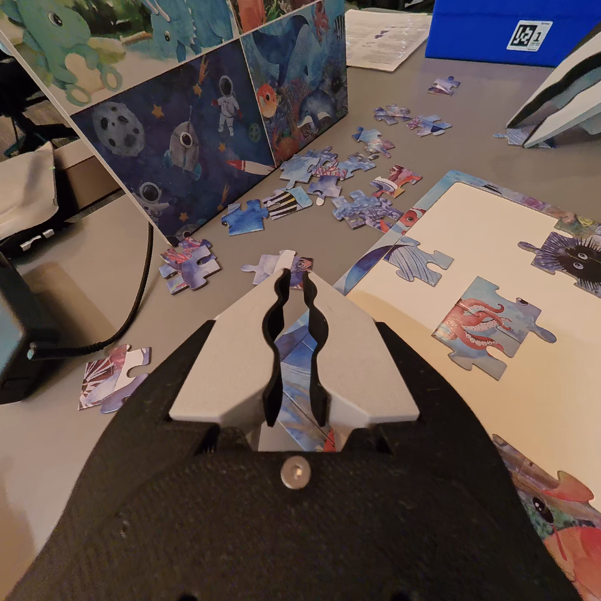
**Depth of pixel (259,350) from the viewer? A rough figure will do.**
8 centimetres

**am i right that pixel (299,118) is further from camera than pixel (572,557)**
yes

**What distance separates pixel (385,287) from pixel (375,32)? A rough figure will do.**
61 centimetres

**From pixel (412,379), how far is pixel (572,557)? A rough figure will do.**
15 centimetres

